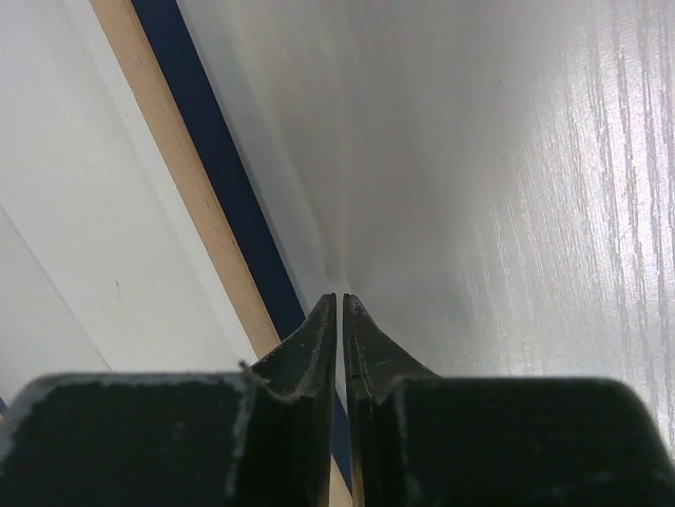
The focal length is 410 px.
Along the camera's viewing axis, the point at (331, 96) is 0.123 meters out.
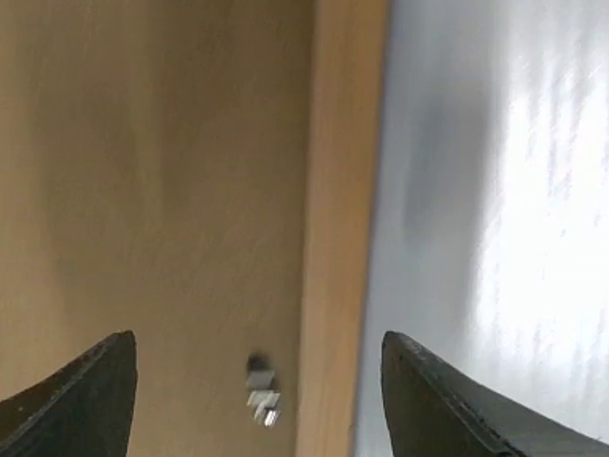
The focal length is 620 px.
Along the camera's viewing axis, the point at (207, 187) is 0.171 meters out.
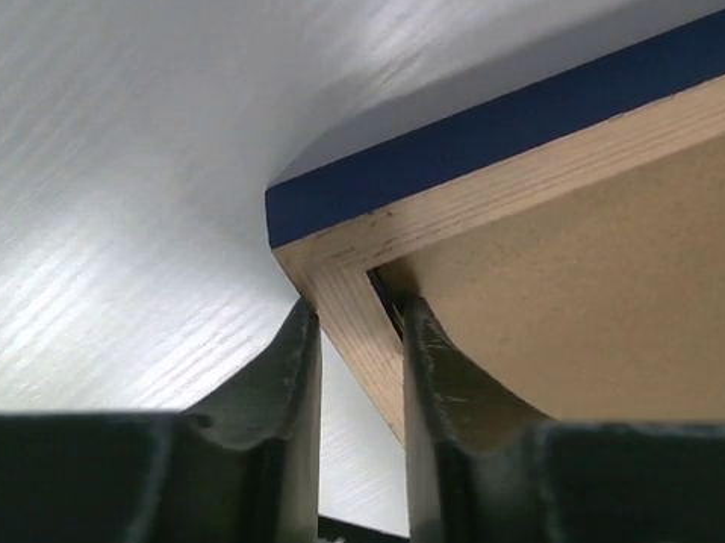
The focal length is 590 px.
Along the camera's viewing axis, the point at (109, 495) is 0.036 meters out.
